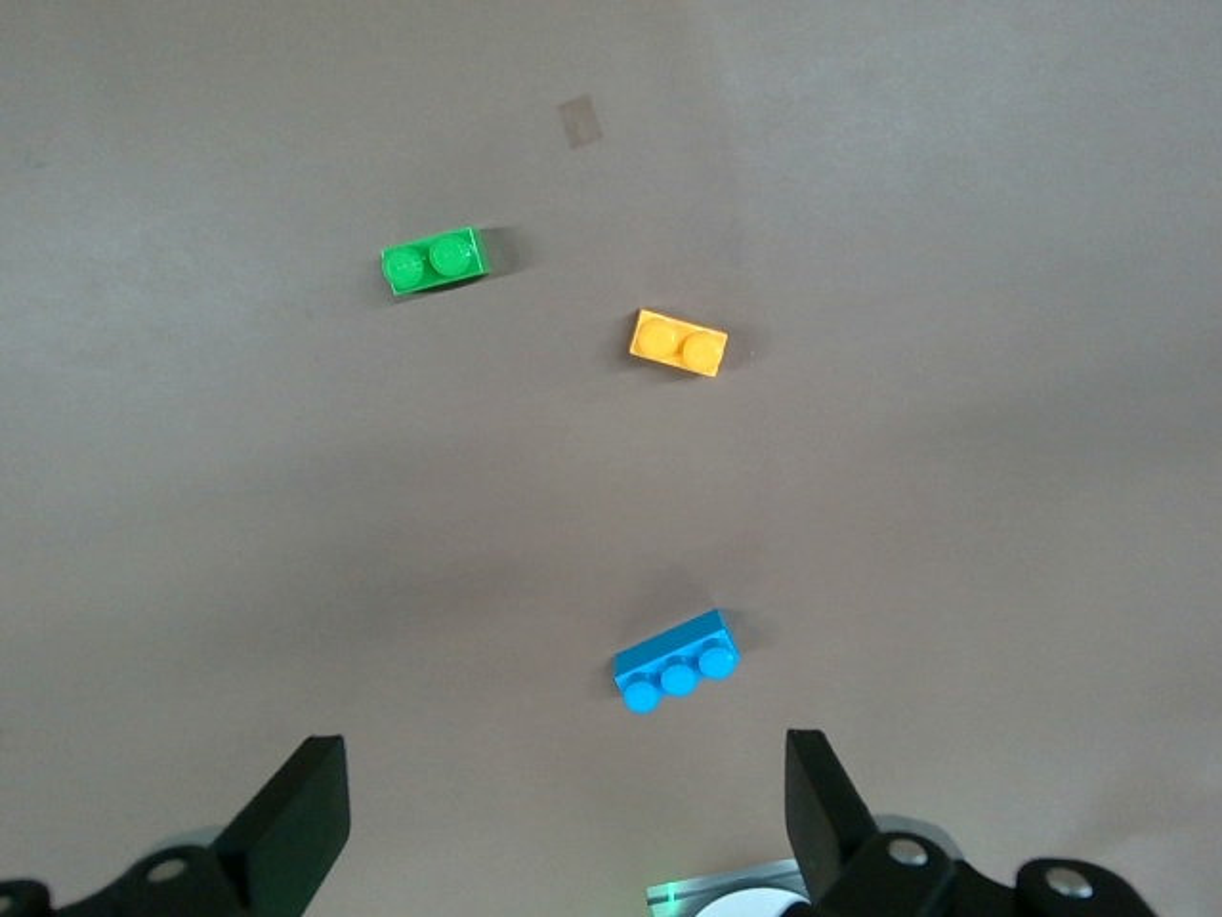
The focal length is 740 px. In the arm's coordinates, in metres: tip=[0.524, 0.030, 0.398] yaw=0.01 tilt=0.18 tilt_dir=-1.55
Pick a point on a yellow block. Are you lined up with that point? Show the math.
Yellow block: pixel (673, 342)
Going straight down, the gripper lands at: (600, 404)
Gap right in the image ~ 0.051 m
Gap up in the image ~ 0.048 m
Image right, in the arm's axes = (cos(yaw), sin(yaw)) = (cos(0.01), sin(0.01)) = (1.000, 0.010)
Image up, in the arm's axes = (-sin(yaw), cos(yaw)) = (-0.010, 1.000)
Move = gap right * image right + gap up * image up = 0.051 * (1.000, 0.010) + 0.048 * (-0.010, 1.000) = (0.051, 0.049) m
Goal = tip + move = (0.524, 0.030) + (0.051, 0.049) = (0.575, 0.079) m
Length of the move = sqrt(0.051**2 + 0.049**2) = 0.071 m
Lined up (within 0.02 m)? 0.071 >= 0.02, so no
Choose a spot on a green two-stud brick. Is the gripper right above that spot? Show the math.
Green two-stud brick: pixel (443, 258)
Going straight down, the gripper lands at: (600, 404)
Gap right in the image ~ -0.096 m
Gap up in the image ~ 0.107 m
Image right, in the arm's axes = (cos(yaw), sin(yaw)) = (cos(0.01), sin(0.01)) = (1.000, 0.010)
Image up, in the arm's axes = (-sin(yaw), cos(yaw)) = (-0.010, 1.000)
Move = gap right * image right + gap up * image up = -0.096 * (1.000, 0.010) + 0.107 * (-0.010, 1.000) = (-0.097, 0.106) m
Goal = tip + move = (0.524, 0.030) + (-0.097, 0.106) = (0.427, 0.136) m
Length of the move = sqrt((-0.097)**2 + 0.106**2) = 0.144 m
Lined up (within 0.02 m)? 0.144 >= 0.02, so no
